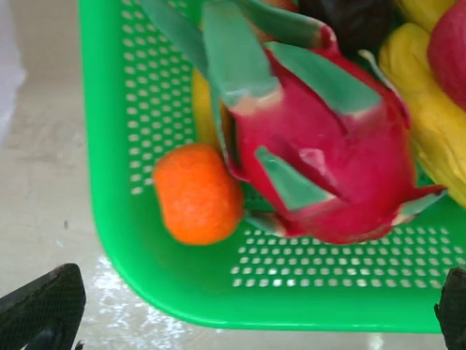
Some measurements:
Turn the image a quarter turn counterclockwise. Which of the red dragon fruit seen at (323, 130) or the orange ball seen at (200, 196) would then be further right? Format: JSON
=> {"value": "the orange ball"}
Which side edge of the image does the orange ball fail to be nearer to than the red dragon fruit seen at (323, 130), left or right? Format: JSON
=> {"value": "right"}
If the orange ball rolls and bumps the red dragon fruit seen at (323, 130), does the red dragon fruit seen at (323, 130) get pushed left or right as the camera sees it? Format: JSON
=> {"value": "right"}
